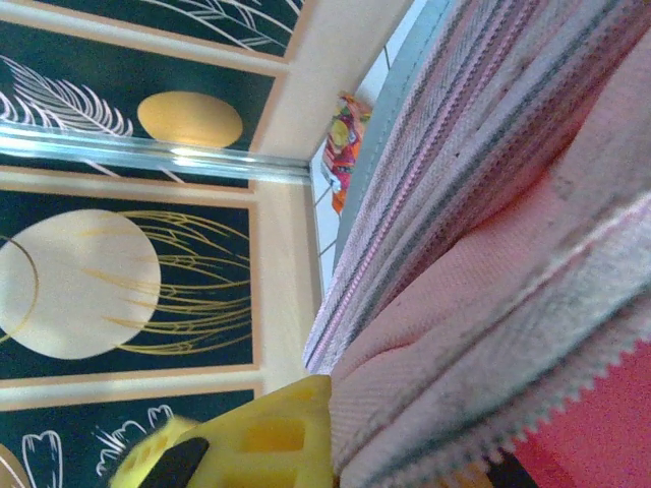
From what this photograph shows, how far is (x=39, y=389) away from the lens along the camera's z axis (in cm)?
59.6

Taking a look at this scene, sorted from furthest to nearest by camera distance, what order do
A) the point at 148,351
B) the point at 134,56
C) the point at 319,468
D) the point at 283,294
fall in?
1. the point at 283,294
2. the point at 148,351
3. the point at 134,56
4. the point at 319,468

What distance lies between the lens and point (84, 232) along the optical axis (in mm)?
692

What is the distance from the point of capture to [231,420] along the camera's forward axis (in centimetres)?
7.0

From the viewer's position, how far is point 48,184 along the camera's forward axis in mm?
694

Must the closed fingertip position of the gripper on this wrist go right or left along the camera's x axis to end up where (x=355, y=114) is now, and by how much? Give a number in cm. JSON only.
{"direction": "right", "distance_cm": 4.1}

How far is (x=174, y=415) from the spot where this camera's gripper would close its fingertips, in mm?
655

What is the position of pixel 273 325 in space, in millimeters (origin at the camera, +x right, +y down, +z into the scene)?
(-98, 146, 757)

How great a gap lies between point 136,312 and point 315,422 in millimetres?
696

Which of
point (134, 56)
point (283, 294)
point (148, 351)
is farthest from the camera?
point (283, 294)

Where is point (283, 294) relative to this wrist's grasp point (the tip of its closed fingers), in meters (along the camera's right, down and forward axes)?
(-0.084, 0.055, 0.692)

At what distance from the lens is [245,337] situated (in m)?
0.734

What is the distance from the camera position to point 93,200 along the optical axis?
0.714m

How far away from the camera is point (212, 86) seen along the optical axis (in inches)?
25.29

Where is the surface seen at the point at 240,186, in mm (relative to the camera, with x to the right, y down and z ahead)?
(-175, -128, 833)

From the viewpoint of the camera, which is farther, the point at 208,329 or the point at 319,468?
the point at 208,329

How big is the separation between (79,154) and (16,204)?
13.3 centimetres

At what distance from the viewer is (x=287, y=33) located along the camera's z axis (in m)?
0.558

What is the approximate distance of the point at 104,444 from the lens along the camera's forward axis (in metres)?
0.602

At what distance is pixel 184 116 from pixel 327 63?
27.1cm

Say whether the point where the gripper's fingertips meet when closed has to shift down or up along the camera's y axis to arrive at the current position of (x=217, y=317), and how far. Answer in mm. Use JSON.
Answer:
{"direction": "down", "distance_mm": 91}

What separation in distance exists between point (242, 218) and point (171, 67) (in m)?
0.306

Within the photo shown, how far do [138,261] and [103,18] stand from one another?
0.379 meters

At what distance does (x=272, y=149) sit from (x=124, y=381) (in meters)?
0.503

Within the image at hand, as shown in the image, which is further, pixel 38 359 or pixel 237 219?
pixel 237 219

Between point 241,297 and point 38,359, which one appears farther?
point 241,297

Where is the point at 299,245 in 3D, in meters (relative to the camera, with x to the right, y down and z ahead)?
(-0.053, -0.006, 0.833)
